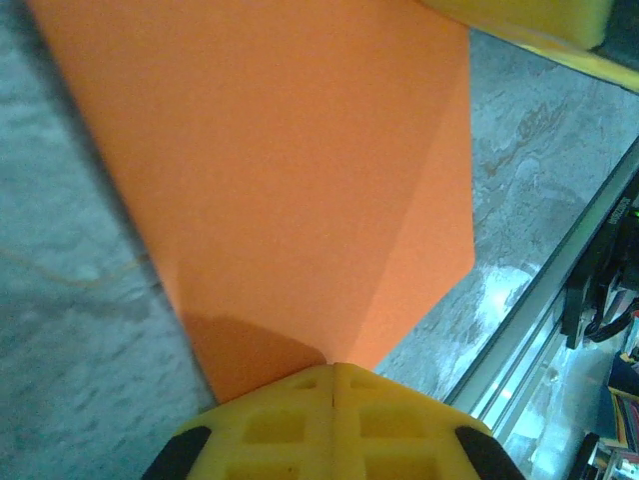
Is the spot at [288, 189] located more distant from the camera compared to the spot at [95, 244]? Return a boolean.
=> True
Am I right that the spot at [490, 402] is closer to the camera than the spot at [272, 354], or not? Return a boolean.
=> False
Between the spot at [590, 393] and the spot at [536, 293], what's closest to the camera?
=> spot at [536, 293]
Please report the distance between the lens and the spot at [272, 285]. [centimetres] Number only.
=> 7.5
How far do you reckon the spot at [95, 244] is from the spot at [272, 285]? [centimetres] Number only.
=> 3.2
